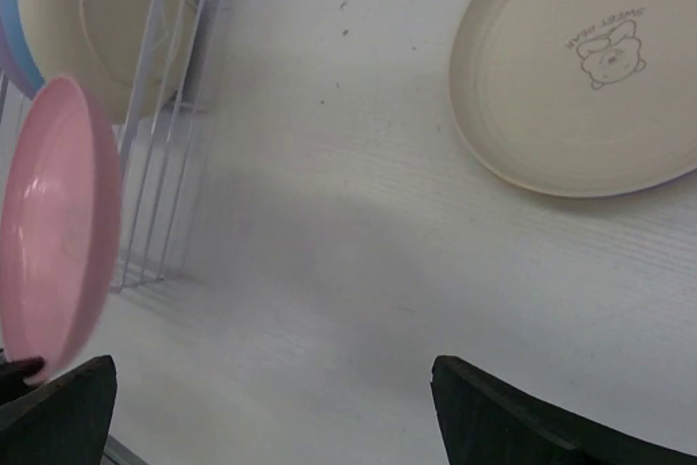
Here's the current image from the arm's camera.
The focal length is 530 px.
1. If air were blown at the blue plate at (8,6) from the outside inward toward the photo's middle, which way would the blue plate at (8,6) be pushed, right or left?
right
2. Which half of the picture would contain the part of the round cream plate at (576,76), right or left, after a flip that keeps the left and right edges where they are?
right
